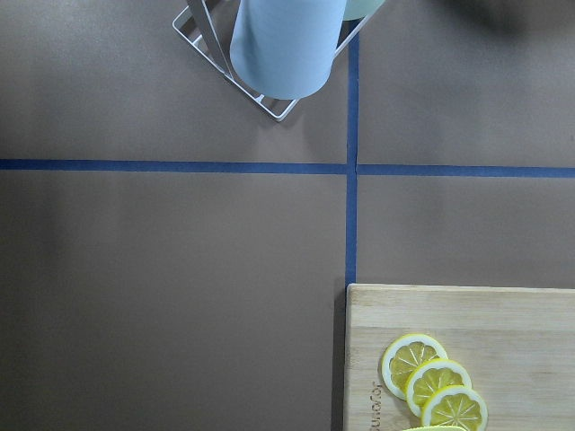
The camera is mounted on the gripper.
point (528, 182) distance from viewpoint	15 inches
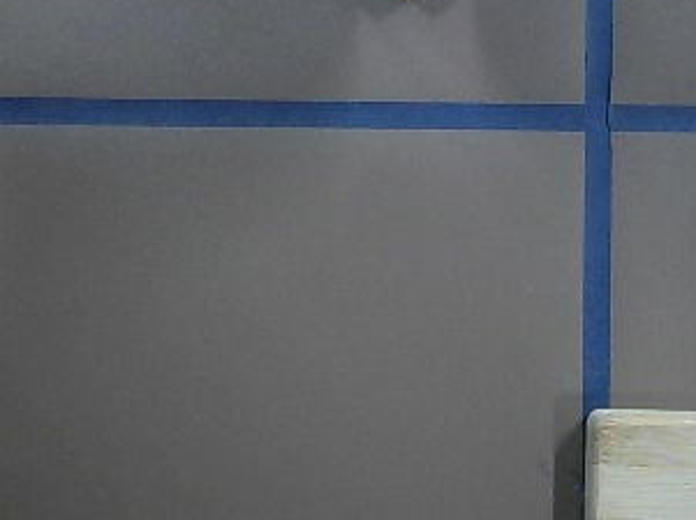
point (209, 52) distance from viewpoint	16 inches
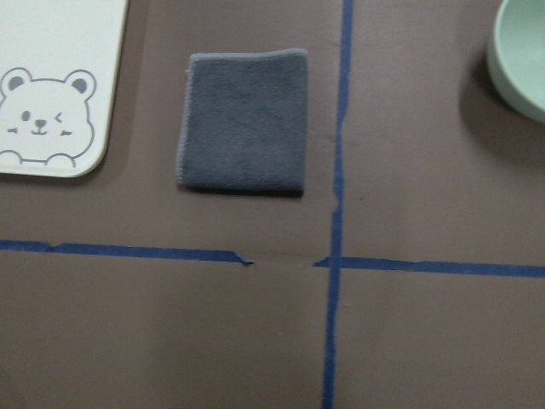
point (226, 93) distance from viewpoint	14 inches
